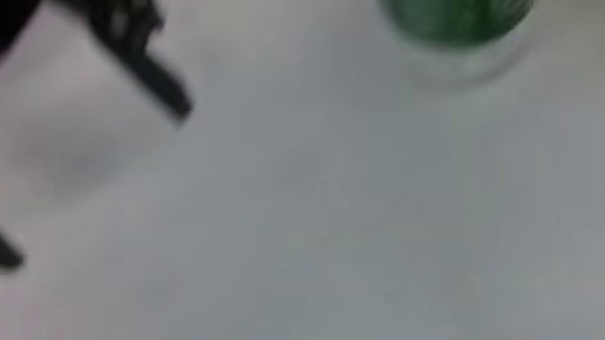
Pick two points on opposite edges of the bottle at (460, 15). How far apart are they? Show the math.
Actual span ≈ 5.0 cm
Edge pixels: (387, 15), (529, 15)
Span in pixels = 529 - 387 = 142 px
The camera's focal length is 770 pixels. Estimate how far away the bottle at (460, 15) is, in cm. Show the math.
Depth = focal length * actual span / span in pixels = 770 * 5.0 / 142 = 27.1 cm
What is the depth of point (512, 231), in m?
0.283
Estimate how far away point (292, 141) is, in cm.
30.6
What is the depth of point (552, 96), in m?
0.300
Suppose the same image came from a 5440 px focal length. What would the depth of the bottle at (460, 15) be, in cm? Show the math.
Depth = focal length * actual span / span in pixels = 5440 * 5.0 / 142 = 191.5 cm
